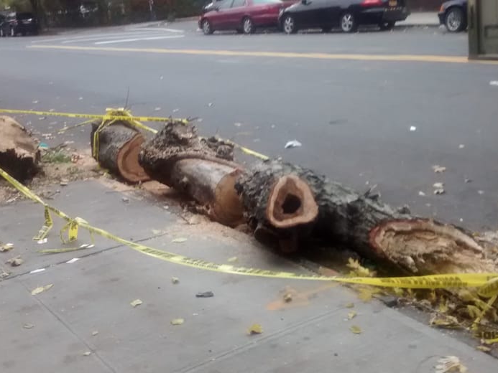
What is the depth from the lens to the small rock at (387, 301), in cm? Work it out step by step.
Edges: (379, 299), (398, 301)
Real size across the view ~ 11.9 cm
Size in pixels = sqrt((398 - 379)**2 + (301 - 299)**2) = 19 px
Focal length ~ 730 px
Distance = focal length * real size / size in pixels = 730 * 11.9 / 19 = 457.2 cm
